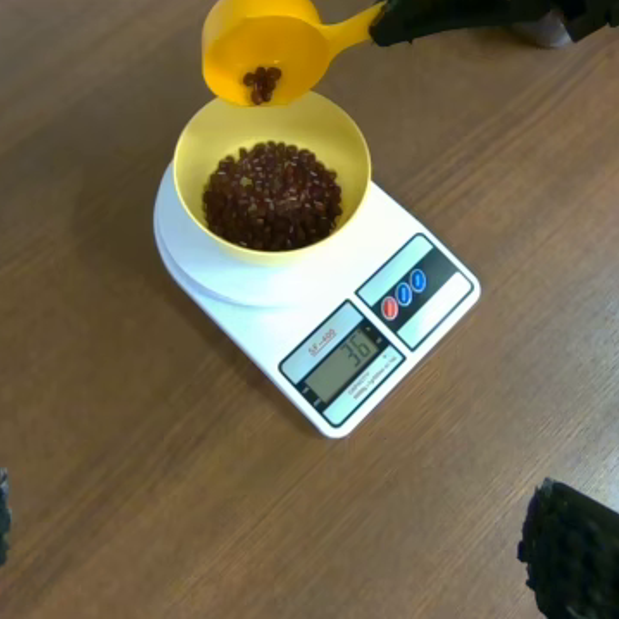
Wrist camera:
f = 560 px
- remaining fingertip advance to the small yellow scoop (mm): 222
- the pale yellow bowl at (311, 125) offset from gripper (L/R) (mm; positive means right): 24
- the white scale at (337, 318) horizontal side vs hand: right
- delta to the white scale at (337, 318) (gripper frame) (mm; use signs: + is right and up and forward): 41, -98, 262
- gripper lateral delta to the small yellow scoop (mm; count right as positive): -7
